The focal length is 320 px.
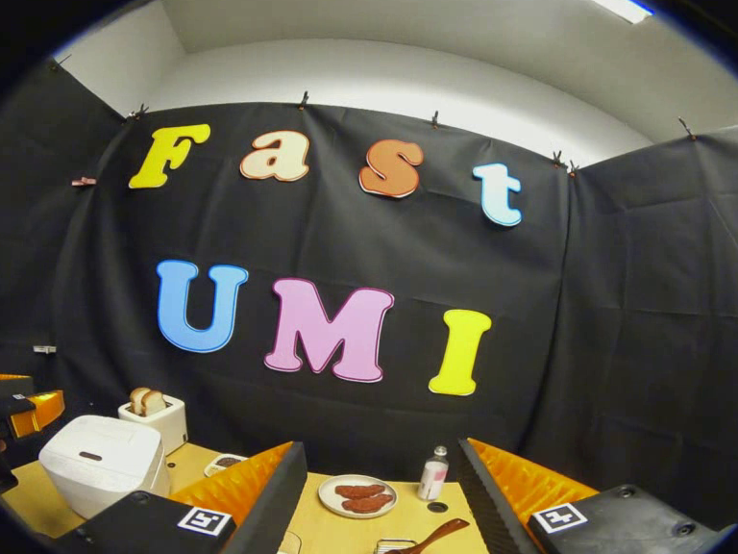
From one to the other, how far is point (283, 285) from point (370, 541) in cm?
80.6

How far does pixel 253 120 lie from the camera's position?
3.267 ft

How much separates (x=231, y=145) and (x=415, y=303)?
0.916m

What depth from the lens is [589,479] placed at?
557 millimetres

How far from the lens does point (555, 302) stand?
38.66 inches

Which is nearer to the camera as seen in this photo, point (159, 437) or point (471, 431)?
point (159, 437)

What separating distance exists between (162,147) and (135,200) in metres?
0.258

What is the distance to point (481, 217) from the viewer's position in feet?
3.307

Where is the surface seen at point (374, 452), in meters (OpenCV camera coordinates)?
(0.011, 0.621, 0.825)

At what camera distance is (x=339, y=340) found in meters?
0.888

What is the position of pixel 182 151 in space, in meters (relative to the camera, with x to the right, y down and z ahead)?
(-0.705, -0.558, 0.927)

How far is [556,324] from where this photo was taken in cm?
97.1

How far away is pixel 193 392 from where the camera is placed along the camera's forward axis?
32.48 inches

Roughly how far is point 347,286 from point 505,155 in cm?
87.4

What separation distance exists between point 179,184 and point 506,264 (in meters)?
1.198

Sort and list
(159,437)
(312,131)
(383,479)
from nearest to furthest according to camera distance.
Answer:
(159,437)
(383,479)
(312,131)

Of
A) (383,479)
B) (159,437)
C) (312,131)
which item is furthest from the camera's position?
(312,131)

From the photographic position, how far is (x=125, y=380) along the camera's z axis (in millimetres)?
758

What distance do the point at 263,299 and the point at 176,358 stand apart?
383mm

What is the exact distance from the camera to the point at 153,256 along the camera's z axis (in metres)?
0.864

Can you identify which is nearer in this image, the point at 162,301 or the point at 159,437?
the point at 159,437

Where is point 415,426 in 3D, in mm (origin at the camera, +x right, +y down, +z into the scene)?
(144, 526, 850)

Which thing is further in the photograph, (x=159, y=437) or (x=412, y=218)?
(x=412, y=218)
